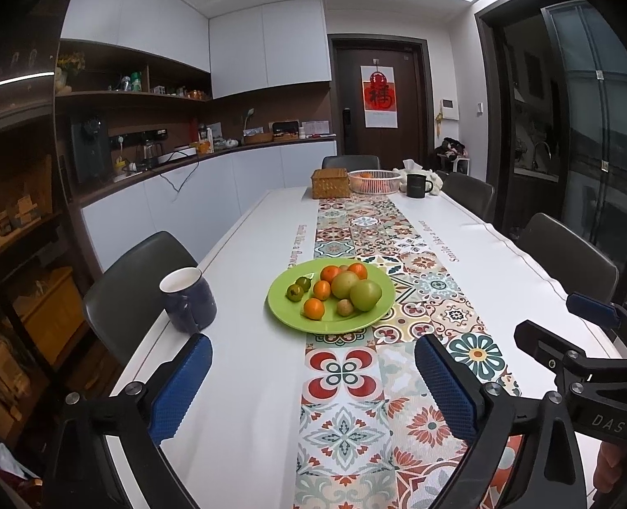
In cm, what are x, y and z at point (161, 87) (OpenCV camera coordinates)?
(-110.6, -123.9, 131.0)

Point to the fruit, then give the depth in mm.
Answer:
(335,289), 410 mm

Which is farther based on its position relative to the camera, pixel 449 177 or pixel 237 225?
pixel 449 177

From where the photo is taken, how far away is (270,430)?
22.6 centimetres

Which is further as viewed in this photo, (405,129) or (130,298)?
(405,129)

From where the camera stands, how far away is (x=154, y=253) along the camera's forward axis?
529mm

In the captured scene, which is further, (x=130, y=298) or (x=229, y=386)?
(x=130, y=298)

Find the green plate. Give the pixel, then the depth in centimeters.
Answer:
(283, 309), 39.7 centimeters

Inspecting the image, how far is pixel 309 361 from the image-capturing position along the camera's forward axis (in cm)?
31.8

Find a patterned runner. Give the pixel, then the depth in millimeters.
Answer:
(357,416), 236 millimeters

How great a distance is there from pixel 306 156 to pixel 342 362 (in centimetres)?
192.1

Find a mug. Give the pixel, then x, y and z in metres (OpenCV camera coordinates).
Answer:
[189, 300], at (-0.191, 0.069, 0.352)

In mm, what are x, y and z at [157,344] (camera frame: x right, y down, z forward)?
(-264, 150, 350)

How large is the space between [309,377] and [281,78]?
2.10 m

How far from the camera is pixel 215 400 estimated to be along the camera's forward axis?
0.860 feet

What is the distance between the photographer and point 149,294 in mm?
461

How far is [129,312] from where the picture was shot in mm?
391

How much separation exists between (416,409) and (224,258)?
1.782ft

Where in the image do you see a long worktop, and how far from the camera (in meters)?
(250, 355), 0.332 meters

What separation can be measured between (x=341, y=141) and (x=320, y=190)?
4.620ft

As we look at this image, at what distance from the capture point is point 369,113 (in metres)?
2.17

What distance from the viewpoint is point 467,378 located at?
0.226 feet
